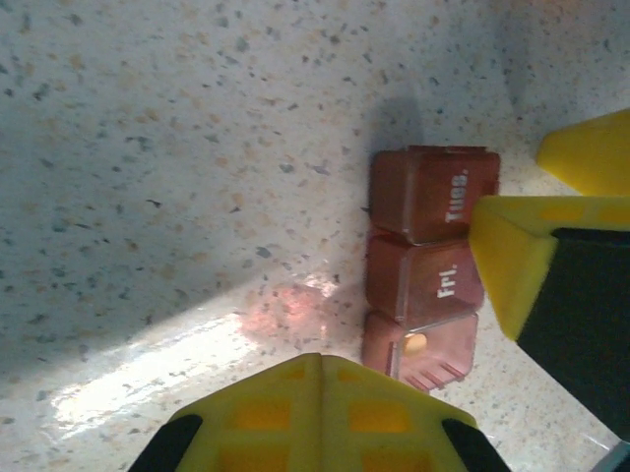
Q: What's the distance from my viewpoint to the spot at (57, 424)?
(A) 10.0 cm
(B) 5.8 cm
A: (A)
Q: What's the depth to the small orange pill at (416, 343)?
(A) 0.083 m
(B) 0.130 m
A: (B)
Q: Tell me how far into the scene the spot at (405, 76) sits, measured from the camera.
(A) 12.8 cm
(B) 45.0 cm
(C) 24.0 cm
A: (A)
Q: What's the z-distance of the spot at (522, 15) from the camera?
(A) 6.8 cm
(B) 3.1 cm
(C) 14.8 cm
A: (C)
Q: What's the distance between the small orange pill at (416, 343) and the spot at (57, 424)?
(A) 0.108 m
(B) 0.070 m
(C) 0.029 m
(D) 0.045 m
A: (A)
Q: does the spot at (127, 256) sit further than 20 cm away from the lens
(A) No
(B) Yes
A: (A)
